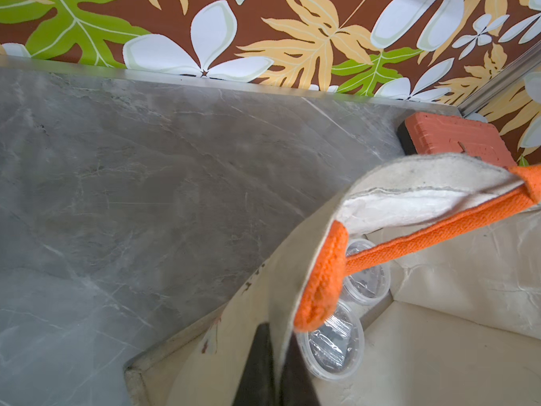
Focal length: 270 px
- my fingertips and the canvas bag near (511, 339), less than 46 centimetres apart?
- yes
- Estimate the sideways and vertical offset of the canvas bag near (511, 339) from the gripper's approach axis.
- 22.3 centimetres to the right, 14.1 centimetres down
